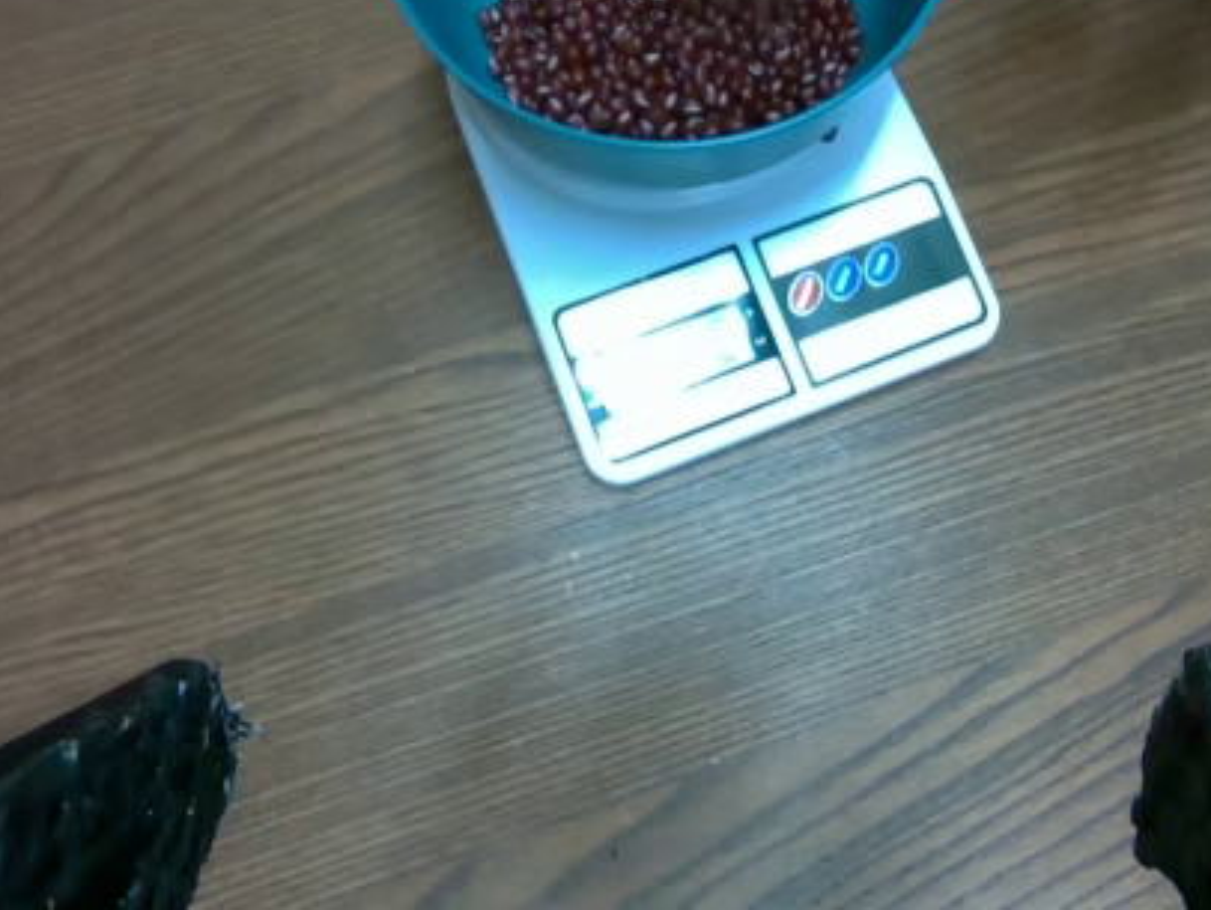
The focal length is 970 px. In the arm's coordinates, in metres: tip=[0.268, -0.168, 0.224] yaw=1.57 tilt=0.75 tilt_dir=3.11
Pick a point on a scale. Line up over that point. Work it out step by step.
Scale: pixel (744, 299)
Spot straight below the gripper: (676, 681)
Gap right in the image ~ 0.020 m
Gap up in the image ~ 0.125 m
Image right, in the arm's axes = (cos(yaw), sin(yaw)) = (cos(1.57), sin(1.57)) = (0.001, 1.000)
Image up, in the arm's axes = (-sin(yaw), cos(yaw)) = (-1.000, 0.001)
Move = gap right * image right + gap up * image up = 0.020 * (0.001, 1.000) + 0.125 * (-1.000, 0.001) = (-0.125, 0.020) m
New position = tip + move = (0.268, -0.168) + (-0.125, 0.020) = (0.143, -0.148) m
Distance to move = sqrt((-0.125)**2 + 0.020**2) = 0.127 m
Lined up before the move (within 0.02 m)? 0.127 >= 0.02, so no
